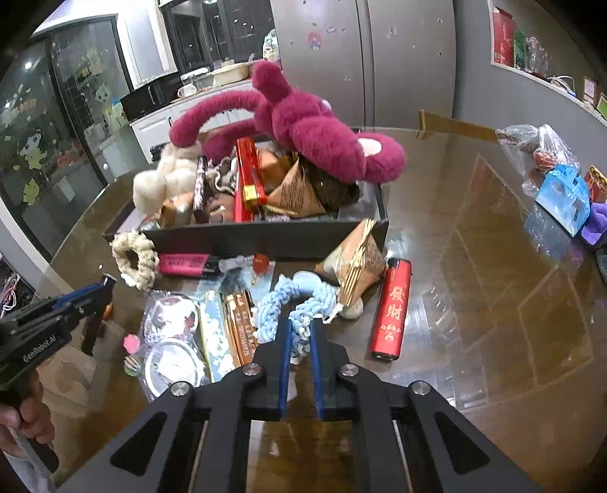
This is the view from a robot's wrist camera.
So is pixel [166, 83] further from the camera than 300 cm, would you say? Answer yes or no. no
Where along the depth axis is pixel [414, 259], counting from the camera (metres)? 0.186 m
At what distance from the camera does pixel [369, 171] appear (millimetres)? 174 mm
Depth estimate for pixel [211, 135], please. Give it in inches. 10.4 in
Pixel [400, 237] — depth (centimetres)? 20.5 cm
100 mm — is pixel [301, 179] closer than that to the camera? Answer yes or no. no
